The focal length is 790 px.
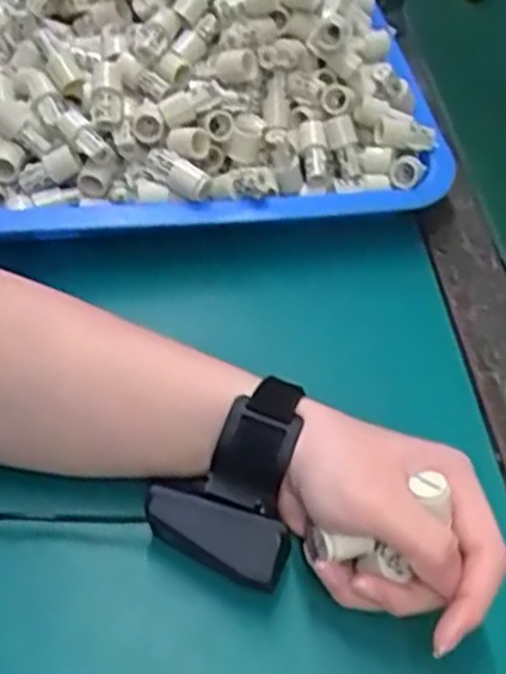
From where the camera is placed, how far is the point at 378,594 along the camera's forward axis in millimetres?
337

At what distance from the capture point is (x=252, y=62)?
52.2cm

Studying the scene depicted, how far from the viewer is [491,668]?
35.9cm

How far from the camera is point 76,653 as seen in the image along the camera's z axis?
1.200 feet

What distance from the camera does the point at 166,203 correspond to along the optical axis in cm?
48.9

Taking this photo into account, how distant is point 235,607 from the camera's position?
38.3cm

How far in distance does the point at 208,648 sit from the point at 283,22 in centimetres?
40.6

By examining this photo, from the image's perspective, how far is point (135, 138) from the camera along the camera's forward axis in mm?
504

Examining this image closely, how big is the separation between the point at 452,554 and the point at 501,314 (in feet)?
0.749

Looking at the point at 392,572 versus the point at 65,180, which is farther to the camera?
the point at 65,180

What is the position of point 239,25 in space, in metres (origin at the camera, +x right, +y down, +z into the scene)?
(-0.009, -0.203, 0.522)

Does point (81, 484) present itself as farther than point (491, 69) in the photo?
No

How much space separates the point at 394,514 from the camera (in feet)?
1.057

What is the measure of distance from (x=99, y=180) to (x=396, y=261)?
0.654 ft

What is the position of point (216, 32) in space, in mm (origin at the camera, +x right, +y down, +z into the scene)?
(-24, -202, 531)

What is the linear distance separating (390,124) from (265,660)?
352 millimetres

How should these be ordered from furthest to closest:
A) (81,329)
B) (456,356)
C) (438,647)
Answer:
(456,356) > (81,329) > (438,647)

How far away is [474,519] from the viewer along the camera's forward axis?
0.335m

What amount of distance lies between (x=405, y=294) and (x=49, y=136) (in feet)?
0.817

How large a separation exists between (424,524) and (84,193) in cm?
31.3

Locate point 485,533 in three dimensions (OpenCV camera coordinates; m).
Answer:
(0.100, 0.085, 0.331)

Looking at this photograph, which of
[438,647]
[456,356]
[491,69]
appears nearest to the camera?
[438,647]
